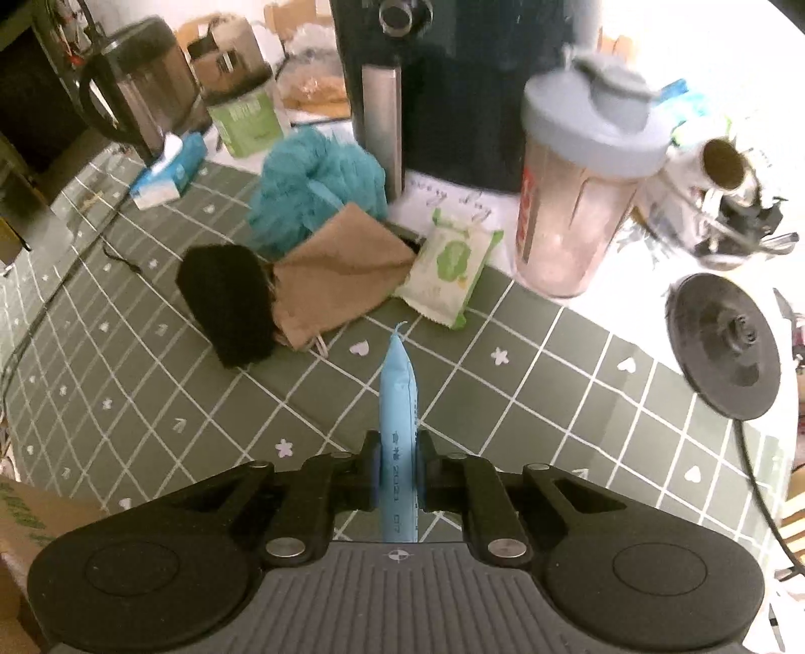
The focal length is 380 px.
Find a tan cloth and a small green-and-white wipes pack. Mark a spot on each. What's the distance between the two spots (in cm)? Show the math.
Tan cloth: at (345, 271), depth ≈ 28.8 cm
Small green-and-white wipes pack: at (451, 259), depth ≈ 28.6 cm
Gap across the image ≈ 8.3 cm
Depth gap = 28.8 - 28.6 = 0.2 cm
Distance = √(gap across the image² + depth gap²) = √(8.3² + 0.2²) = 8.3 cm
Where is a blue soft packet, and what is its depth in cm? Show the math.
Location: (398, 385)
Opposite edges: (380, 433), (415, 433)
Size in the image = 415 - 380 = 35 px
Actual size ≈ 1.2 cm
Depth = focal length · actual size / size in the image = 380 · 1.2 / 35 = 13.0 cm
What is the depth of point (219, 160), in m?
0.442
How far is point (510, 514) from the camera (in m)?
0.073
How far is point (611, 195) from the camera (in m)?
0.170
